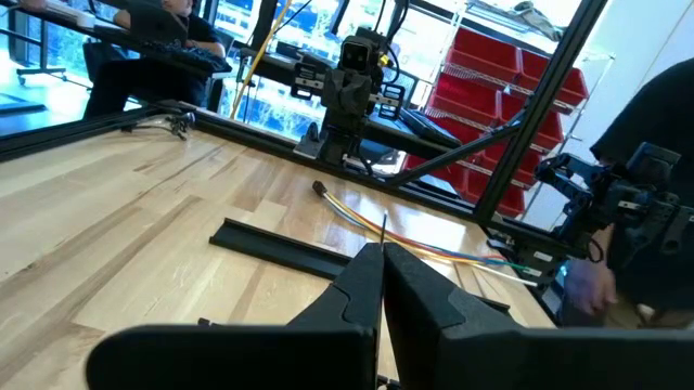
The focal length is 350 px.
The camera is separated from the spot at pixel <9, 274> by 30 centimetres.
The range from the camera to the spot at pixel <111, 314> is 29 centimetres.
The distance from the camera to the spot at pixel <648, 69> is 262 centimetres.
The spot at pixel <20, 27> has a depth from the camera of 265 centimetres.
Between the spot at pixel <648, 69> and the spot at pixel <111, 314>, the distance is 356 centimetres.
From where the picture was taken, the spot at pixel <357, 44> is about 60 centimetres away.
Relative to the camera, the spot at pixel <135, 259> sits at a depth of 36 centimetres.
